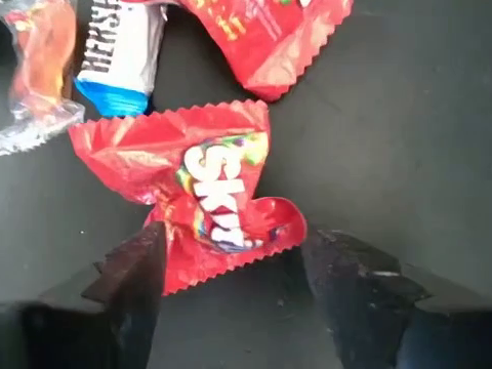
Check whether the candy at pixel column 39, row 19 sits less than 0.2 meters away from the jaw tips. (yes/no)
Yes.
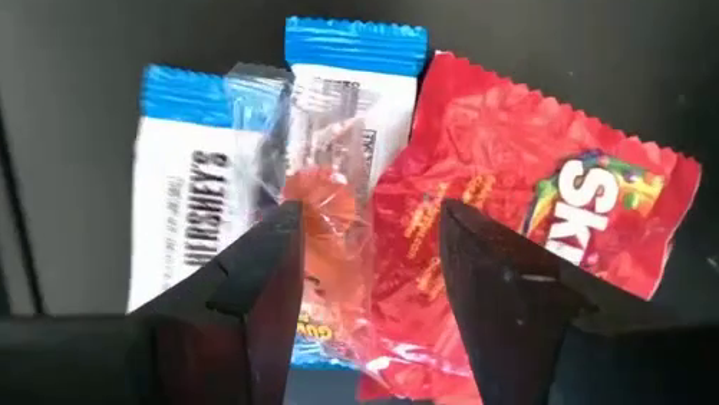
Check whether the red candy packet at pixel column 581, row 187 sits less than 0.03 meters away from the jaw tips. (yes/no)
No.
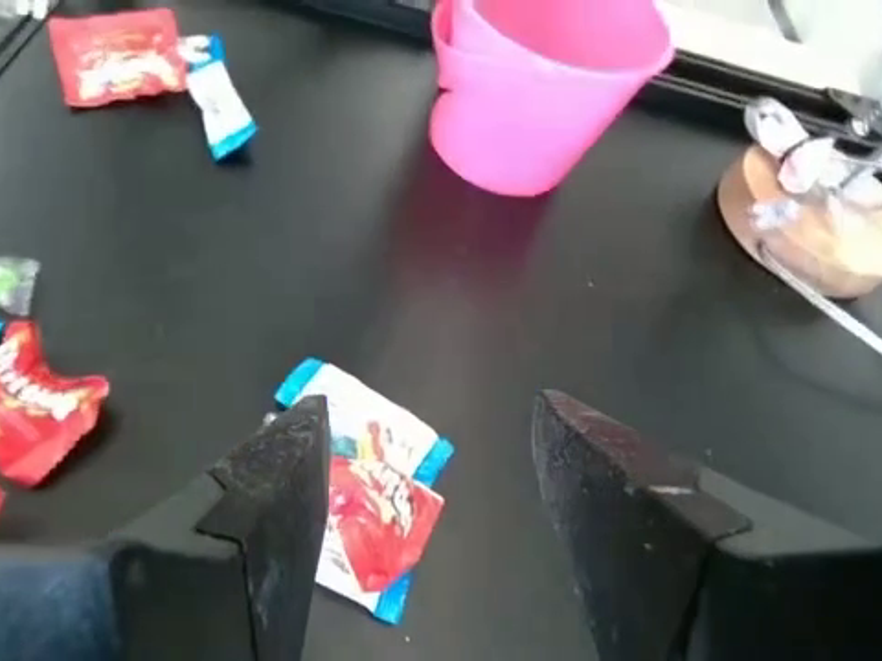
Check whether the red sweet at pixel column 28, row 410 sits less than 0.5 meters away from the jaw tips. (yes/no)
Yes.
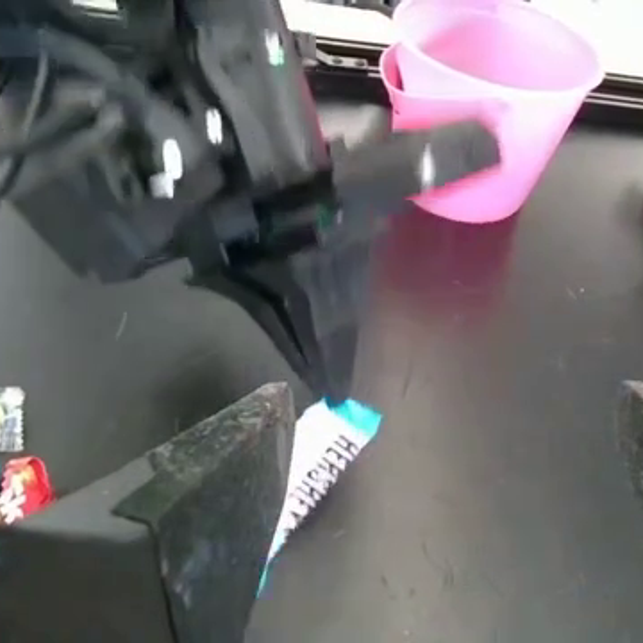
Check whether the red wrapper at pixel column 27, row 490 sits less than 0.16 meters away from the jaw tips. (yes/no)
No.
